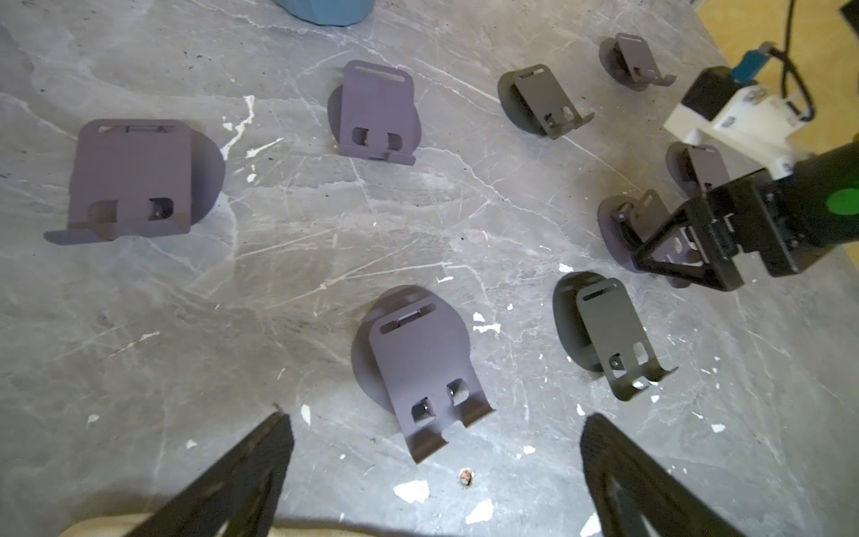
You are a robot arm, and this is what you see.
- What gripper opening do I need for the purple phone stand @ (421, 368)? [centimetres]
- ~8.2 centimetres
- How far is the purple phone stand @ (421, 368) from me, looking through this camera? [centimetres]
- ~19.6 centimetres
